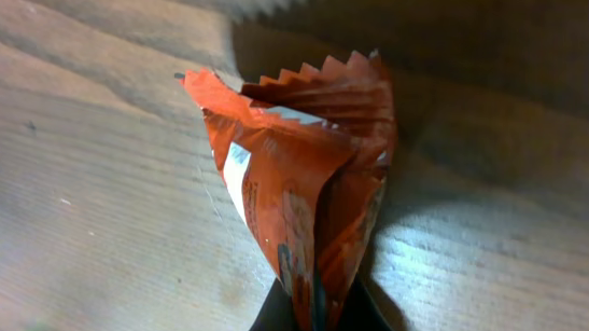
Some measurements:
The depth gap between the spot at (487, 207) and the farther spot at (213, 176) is 3.0 cm.
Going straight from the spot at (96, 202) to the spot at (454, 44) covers 14.2 cm.
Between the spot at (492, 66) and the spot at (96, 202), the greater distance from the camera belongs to the spot at (96, 202).
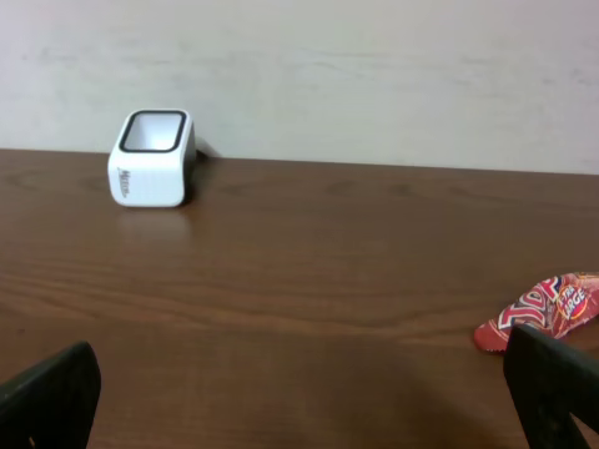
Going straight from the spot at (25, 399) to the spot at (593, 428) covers 9.9 cm.
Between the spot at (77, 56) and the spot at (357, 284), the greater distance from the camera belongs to the spot at (77, 56).
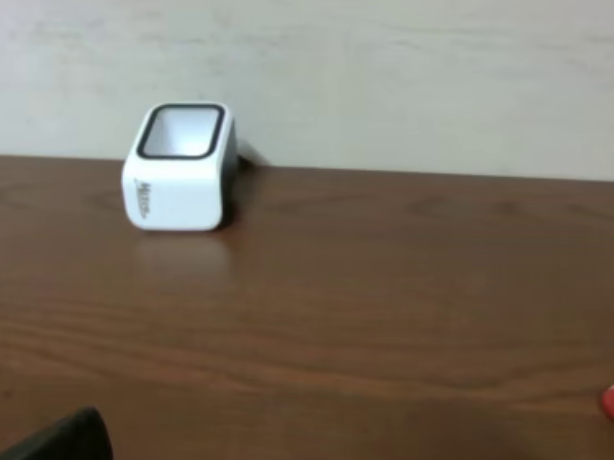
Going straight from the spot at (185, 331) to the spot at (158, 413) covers 7.4 cm.
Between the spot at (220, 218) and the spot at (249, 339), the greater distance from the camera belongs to the spot at (220, 218).
